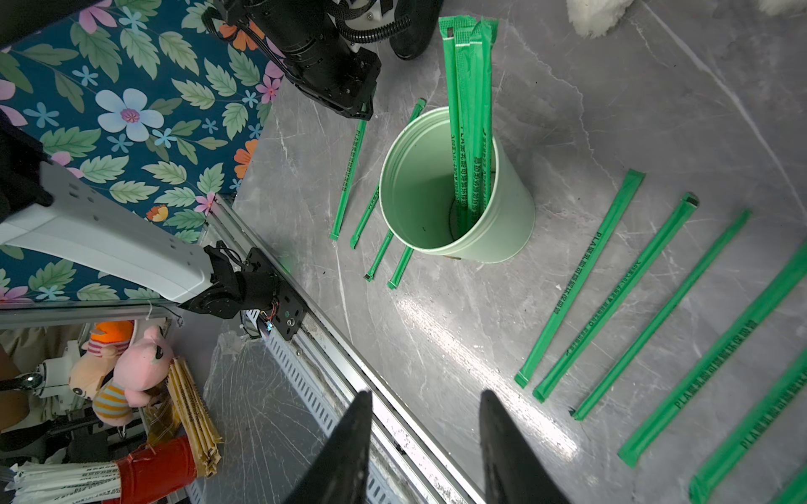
width (the pink plush toy at (141, 368)):
0.088m
